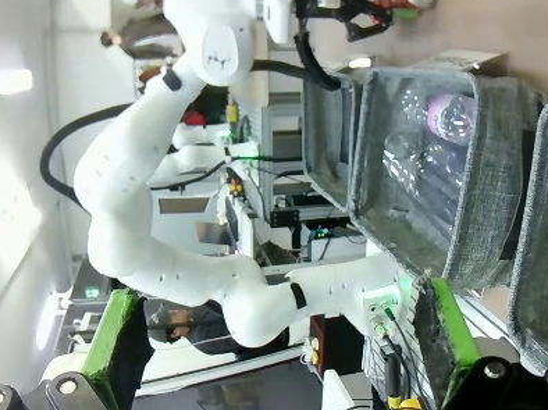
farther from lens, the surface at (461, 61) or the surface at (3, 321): The surface at (3, 321)
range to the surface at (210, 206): 3.33 metres
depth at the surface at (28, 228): 4.00 metres
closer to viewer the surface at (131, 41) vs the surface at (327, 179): The surface at (327, 179)
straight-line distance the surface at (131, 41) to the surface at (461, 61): 4.40 metres
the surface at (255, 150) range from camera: 2.35 metres
